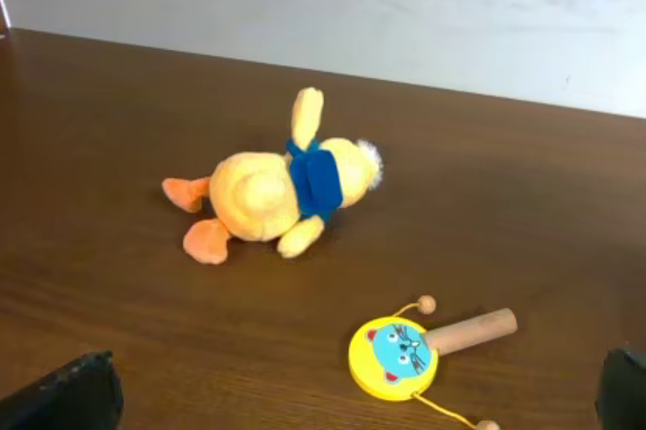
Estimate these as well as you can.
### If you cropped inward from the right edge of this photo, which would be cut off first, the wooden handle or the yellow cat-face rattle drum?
the wooden handle

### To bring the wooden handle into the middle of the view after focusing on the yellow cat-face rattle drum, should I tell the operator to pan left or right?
right

